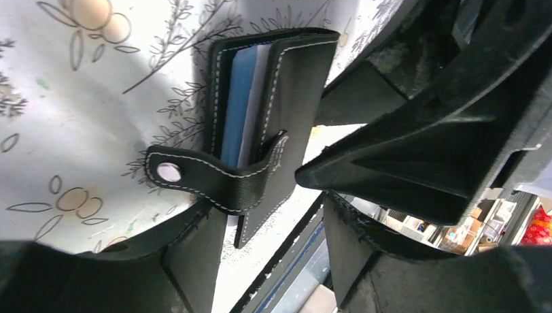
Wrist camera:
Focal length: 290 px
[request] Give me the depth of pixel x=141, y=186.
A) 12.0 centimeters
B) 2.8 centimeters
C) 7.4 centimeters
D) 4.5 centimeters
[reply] A
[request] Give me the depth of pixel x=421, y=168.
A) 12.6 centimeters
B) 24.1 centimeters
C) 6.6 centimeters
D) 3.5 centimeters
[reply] A
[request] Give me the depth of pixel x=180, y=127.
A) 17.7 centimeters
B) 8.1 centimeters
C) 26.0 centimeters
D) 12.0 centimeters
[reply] D
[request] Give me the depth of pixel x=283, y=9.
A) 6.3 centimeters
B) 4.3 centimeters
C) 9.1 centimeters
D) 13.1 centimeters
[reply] D
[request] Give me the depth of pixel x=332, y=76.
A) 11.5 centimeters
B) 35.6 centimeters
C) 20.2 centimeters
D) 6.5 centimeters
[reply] C
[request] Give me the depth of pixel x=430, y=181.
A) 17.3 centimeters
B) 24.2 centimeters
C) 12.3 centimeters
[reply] C
